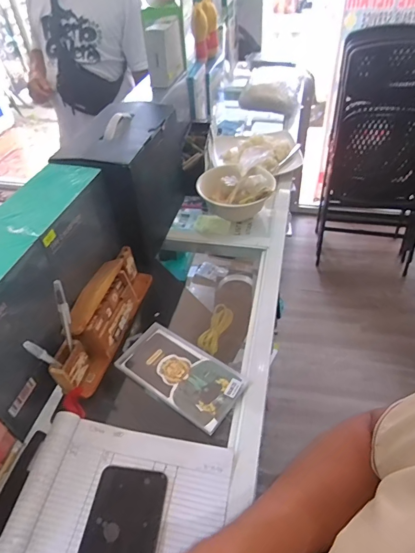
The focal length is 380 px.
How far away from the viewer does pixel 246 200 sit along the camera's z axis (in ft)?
2.371

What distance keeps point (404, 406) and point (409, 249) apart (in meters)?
1.870

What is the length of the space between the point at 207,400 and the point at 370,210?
1.914 m

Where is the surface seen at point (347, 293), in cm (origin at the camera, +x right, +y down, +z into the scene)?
(76.5, 9.5, 207.2)

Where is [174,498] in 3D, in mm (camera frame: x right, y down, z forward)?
(-36, 242, 415)

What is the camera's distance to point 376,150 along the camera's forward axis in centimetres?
194.1

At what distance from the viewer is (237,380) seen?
1.671 ft

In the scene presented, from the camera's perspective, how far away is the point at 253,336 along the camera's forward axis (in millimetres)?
564

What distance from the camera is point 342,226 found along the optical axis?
86.86 inches

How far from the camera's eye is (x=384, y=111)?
1.849m

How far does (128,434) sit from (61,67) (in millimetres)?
1368

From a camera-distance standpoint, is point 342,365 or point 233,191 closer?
point 233,191

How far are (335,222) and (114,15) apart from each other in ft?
4.944

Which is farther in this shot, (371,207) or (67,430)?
(371,207)

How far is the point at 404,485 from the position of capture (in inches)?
9.71

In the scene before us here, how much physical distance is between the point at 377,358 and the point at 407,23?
1438 millimetres

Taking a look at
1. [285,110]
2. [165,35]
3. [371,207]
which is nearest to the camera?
[165,35]

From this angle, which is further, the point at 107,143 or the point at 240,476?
the point at 107,143

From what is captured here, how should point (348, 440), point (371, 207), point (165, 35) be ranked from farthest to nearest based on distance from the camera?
point (371, 207)
point (165, 35)
point (348, 440)

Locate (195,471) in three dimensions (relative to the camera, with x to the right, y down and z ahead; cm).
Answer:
(-1.3, 22.2, 43.3)

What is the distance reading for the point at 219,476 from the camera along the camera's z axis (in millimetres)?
427

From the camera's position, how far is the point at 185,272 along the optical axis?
1015mm

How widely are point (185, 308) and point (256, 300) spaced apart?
0.838 feet
